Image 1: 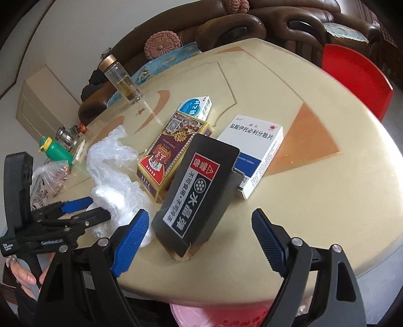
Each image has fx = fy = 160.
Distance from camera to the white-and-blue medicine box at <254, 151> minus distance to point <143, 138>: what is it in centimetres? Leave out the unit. -15
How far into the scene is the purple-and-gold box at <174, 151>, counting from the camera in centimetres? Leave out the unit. 17
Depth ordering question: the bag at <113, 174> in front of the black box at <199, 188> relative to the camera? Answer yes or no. no
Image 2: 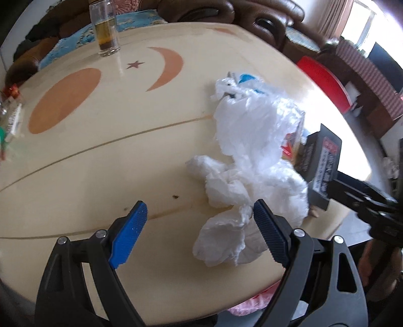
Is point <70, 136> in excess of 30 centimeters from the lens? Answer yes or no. no
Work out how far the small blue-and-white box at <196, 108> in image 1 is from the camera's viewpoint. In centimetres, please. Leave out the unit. 23
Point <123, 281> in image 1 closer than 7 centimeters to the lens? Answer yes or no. no
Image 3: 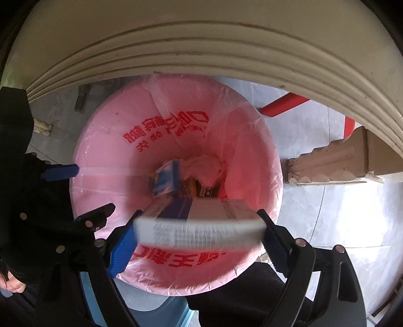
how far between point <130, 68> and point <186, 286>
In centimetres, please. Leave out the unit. 19
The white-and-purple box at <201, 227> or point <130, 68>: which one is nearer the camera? point <130, 68>
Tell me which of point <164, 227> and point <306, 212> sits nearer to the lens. point <164, 227>
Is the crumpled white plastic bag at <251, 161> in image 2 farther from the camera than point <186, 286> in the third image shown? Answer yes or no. no
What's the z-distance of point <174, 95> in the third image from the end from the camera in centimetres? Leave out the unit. 35
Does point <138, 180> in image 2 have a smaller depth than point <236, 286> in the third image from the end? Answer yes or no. no
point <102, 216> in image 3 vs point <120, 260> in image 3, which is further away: point <102, 216> in image 3
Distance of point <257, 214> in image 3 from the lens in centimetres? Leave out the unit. 11
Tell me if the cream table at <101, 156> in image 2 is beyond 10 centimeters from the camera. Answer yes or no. yes
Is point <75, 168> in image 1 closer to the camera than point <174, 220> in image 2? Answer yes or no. no
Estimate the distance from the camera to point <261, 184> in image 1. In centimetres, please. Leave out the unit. 14
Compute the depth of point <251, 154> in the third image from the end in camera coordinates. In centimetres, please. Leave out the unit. 14
